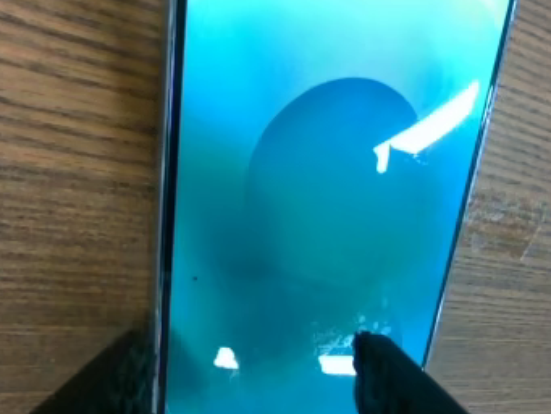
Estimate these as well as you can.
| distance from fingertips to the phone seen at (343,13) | 6.3 centimetres |
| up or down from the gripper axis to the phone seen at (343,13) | up |
